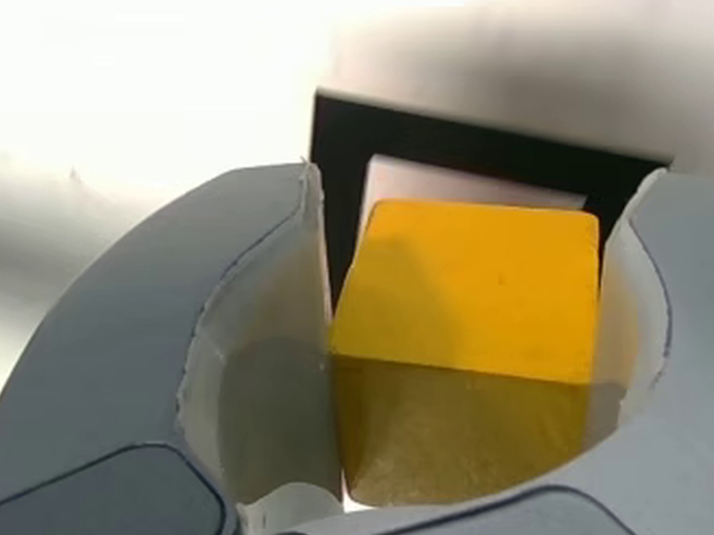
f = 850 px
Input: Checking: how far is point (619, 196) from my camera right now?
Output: 0.237 m
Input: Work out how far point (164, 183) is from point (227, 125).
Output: 0.034 m
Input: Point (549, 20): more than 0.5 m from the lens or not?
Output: no
